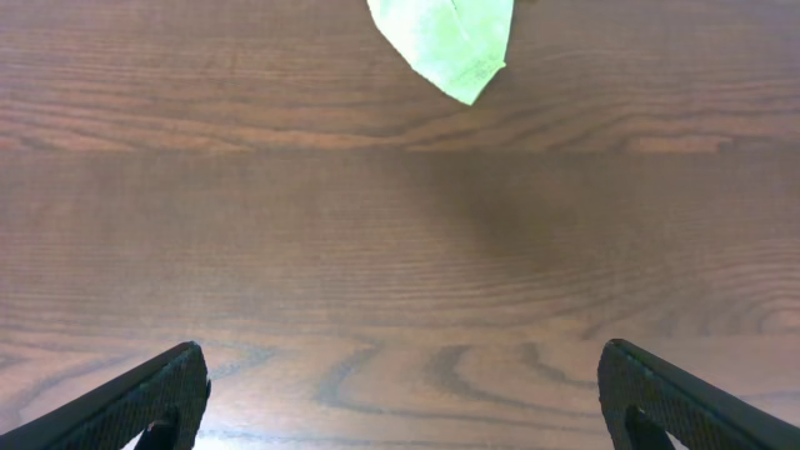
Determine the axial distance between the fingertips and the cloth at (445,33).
37.4 cm forward.
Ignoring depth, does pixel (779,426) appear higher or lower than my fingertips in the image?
Pixel (779,426) is lower in the image.
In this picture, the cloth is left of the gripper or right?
The cloth? right.
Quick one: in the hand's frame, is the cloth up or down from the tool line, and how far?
Estimate: 7.7 cm up.
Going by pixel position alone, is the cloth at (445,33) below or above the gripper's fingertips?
In the photo, the cloth at (445,33) is above the gripper's fingertips.
